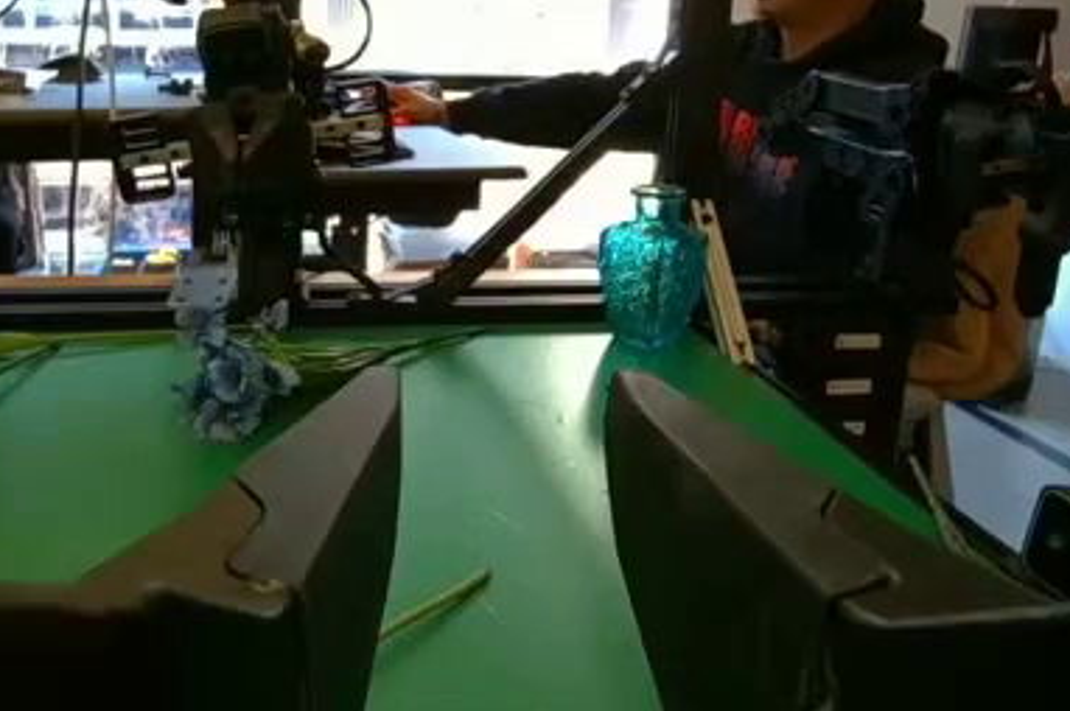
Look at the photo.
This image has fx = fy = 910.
Give me the width of the teal vase, please. Answer: 8.6 cm
How far does the camera sit from the teal vase? Answer: 74.5 cm
Please estimate the real-world length of the teal vase, taking its longest visible dimension. Answer: 13.8 cm
